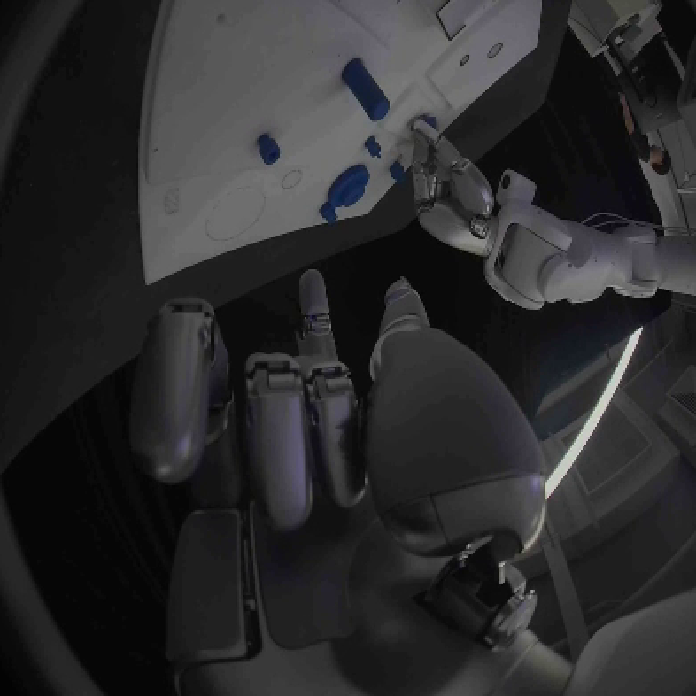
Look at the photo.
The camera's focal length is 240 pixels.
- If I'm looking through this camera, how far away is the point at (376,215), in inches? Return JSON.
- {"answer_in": 19.8}
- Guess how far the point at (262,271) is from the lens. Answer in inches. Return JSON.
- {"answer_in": 14.5}
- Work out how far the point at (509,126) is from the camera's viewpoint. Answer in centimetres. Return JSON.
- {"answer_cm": 41.4}
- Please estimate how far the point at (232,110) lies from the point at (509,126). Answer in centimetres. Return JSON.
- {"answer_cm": 67.2}
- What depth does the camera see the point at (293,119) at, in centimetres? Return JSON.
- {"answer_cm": 13.3}
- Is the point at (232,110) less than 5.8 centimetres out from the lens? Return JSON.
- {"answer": false}
